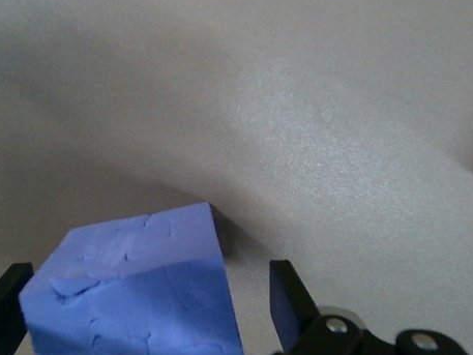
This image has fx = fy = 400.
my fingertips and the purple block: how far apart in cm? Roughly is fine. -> 5 cm
